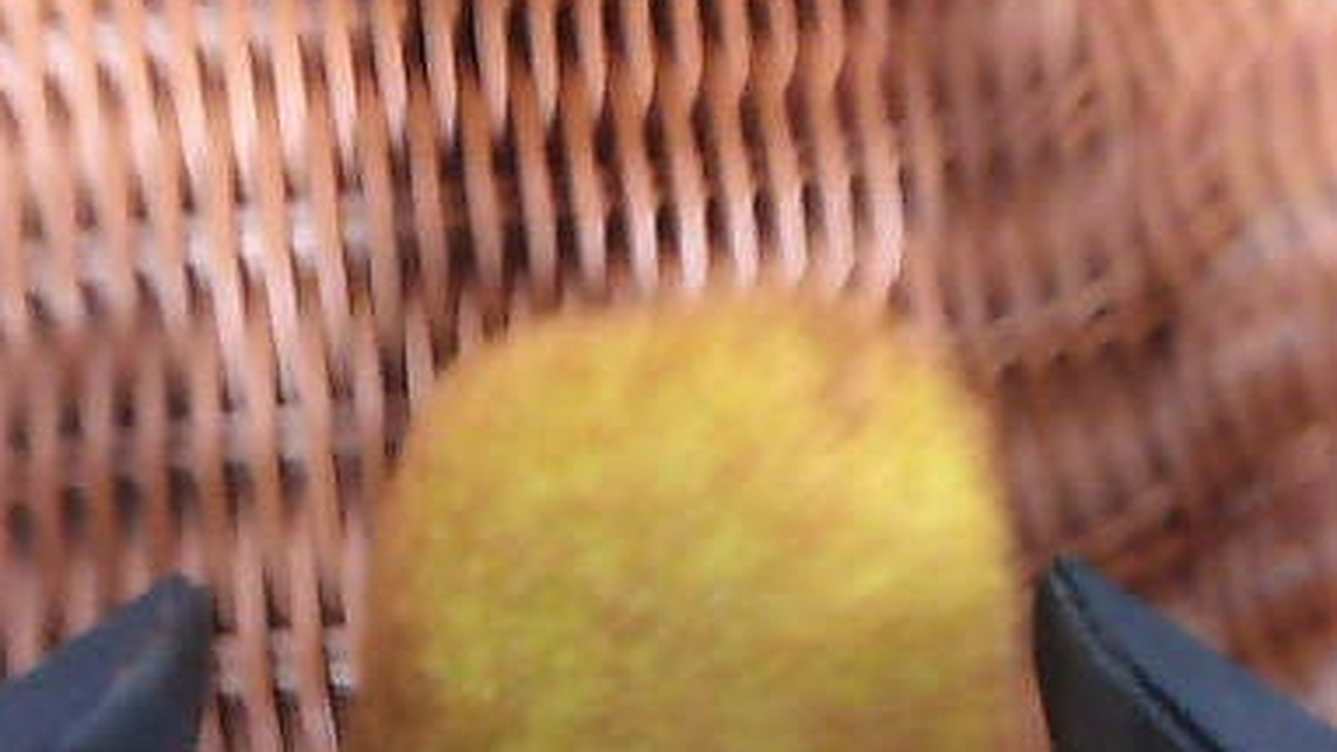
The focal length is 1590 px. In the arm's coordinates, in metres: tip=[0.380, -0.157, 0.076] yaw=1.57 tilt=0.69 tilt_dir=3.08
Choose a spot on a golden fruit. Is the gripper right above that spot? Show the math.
Golden fruit: at (670, 687)
Where the gripper would land: (641, 614)
Offset right in the image ≈ 0.002 m
Offset up in the image ≈ -0.006 m
Image right, in the arm's axes = (cos(yaw), sin(yaw)) = (cos(1.57), sin(1.57)) = (0.001, 1.000)
Image up, in the arm's axes = (-sin(yaw), cos(yaw)) = (-1.000, 0.001)
Move = offset right × image right + offset up × image up = 0.002 × (0.001, 1.000) + (-0.006) × (-1.000, 0.001) = (0.006, 0.002) m
Goal = tip + move = (0.380, -0.157) + (0.006, 0.002) = (0.386, -0.155) m
Length of the move = √(0.006² + 0.002²) = 0.006 m
Lined up (within 0.02 m)? 0.006 < 0.02, so yes
